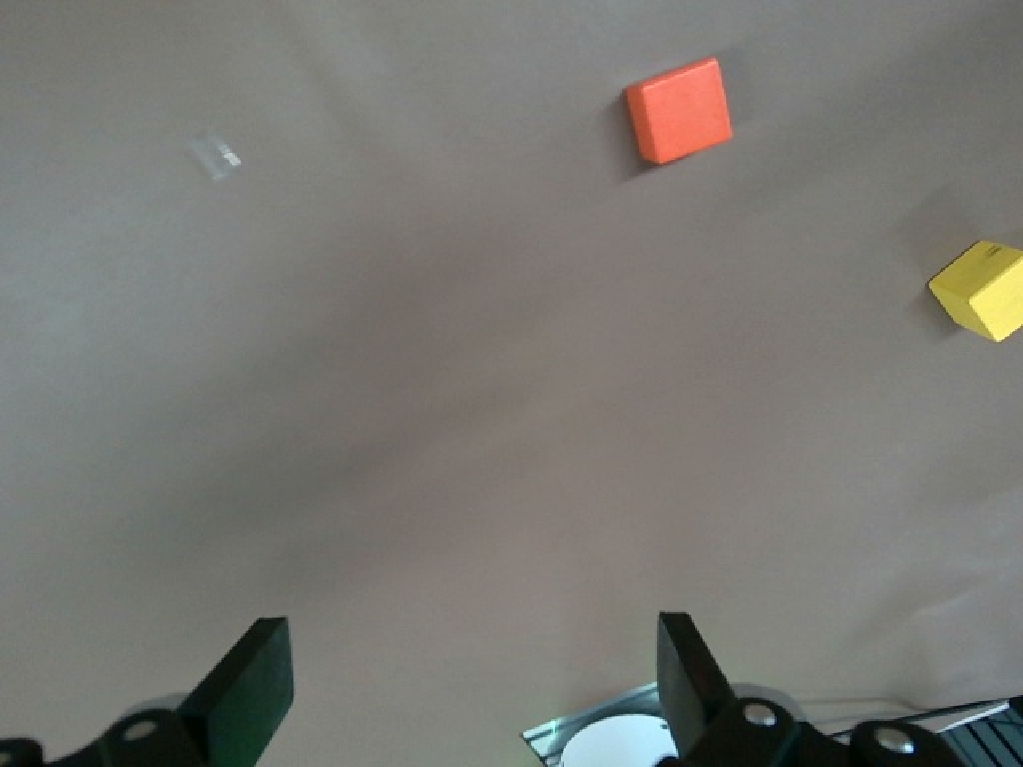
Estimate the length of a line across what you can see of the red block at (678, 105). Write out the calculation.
Real span ≈ 5.0 cm
Edge pixels: (667, 72), (694, 150)
Span in pixels = √((694 - 667)² + (150 - 72)²) = 83 px
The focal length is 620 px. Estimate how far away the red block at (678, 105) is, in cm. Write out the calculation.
Depth = focal length · real span / span in pixels = 620 · 5.0 / 83 = 37.3 cm
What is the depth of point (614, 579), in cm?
59.7
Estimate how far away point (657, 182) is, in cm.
44.5
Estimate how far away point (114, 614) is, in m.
0.583
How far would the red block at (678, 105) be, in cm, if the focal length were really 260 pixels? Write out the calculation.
Depth = focal length · real span / span in pixels = 260 · 5.0 / 83 = 15.7 cm
